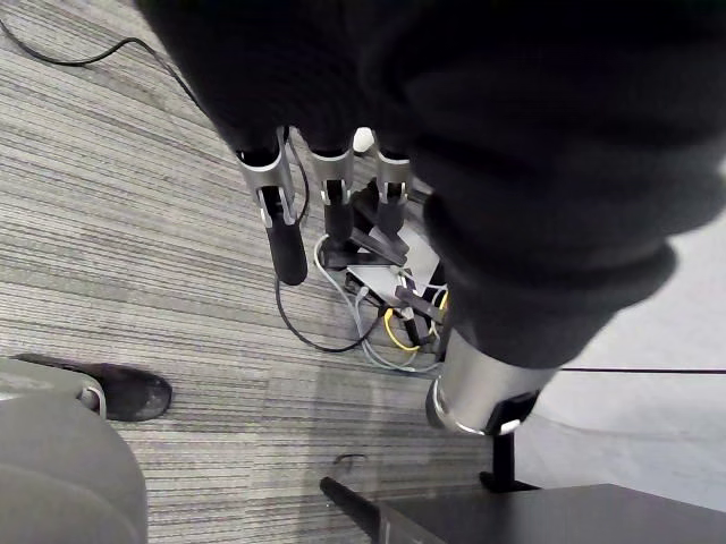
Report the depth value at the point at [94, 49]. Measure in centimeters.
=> 53.3 cm
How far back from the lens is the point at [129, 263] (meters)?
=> 0.507 m
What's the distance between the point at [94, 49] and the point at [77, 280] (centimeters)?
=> 37.8 cm
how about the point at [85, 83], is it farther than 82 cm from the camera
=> nope
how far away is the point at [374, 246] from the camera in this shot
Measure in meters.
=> 0.658 m
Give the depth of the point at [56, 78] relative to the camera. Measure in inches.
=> 19.7 in
